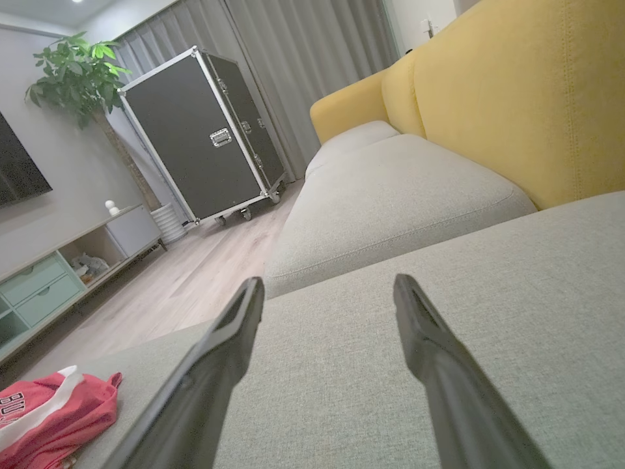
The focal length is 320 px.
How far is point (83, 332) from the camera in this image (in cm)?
191.6

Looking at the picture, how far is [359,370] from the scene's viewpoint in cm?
26.3

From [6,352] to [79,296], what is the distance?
1.665ft

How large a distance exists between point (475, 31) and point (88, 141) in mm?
3437

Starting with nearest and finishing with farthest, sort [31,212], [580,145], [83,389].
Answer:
1. [83,389]
2. [580,145]
3. [31,212]

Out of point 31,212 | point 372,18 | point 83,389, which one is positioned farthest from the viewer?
point 372,18

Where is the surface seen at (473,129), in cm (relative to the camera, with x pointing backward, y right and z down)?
(-81.8, 40.9, -26.6)

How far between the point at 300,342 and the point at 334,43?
3.507 m

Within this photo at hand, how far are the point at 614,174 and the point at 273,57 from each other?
341.7 centimetres

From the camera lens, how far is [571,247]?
1.010ft

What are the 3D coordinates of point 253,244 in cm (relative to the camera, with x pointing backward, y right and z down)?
(-213.0, -38.5, 7.0)

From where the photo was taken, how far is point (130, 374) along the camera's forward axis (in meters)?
0.427

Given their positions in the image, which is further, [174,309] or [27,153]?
[27,153]

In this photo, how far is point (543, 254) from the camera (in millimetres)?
313

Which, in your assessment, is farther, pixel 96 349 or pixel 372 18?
pixel 372 18

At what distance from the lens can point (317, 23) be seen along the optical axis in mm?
3192

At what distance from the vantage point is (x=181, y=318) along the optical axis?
1.528 meters

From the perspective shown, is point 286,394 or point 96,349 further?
point 96,349

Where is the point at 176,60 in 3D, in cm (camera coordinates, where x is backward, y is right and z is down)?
(-239.5, -96.1, -123.3)

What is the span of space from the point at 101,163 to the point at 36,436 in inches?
134.92

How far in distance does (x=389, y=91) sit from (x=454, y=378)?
7.380ft

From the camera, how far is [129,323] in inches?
68.14

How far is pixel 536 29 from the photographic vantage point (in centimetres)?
47.3
